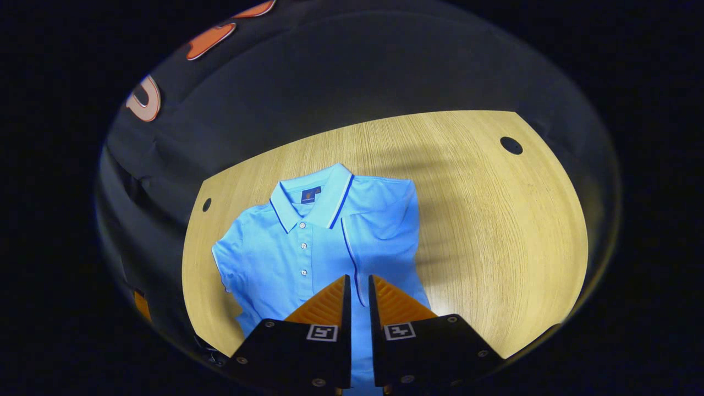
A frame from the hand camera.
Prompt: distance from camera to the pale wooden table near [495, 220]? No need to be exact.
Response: 8 inches

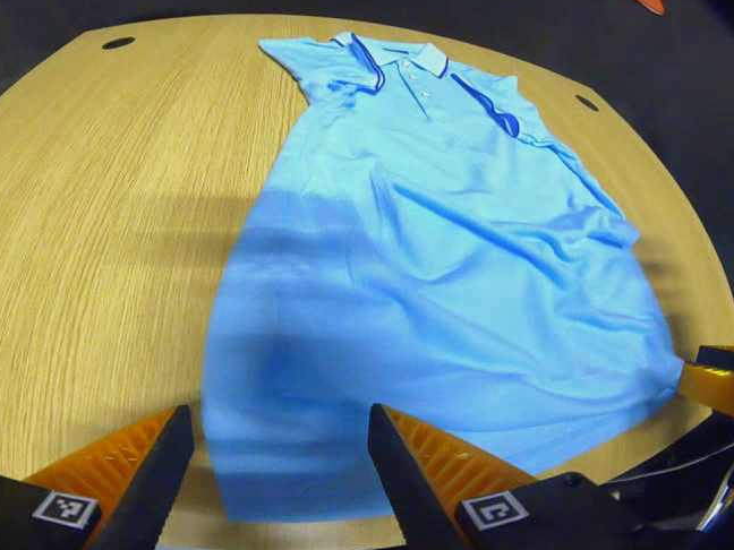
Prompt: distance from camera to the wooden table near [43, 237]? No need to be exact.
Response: 7 inches

